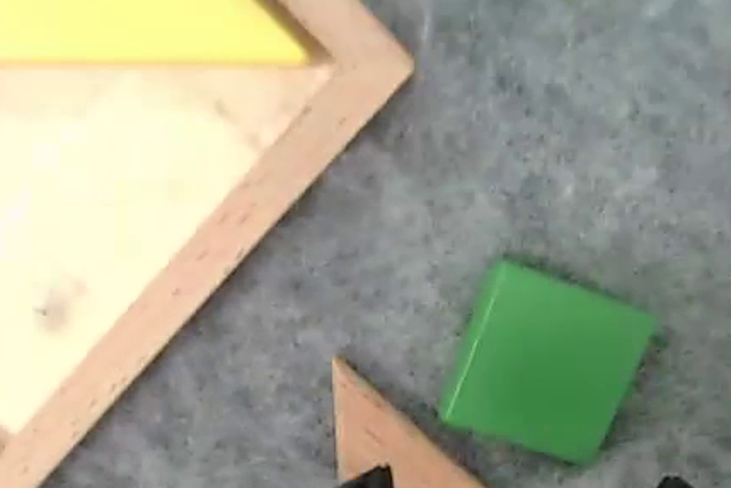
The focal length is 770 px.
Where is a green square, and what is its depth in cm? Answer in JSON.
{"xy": [552, 352], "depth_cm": 15.8}
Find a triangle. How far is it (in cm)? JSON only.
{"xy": [375, 434], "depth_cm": 16.6}
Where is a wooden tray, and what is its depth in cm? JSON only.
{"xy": [91, 200], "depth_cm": 14.8}
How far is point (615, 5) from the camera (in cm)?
14.8
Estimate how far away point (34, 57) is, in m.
0.132
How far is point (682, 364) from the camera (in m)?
0.171
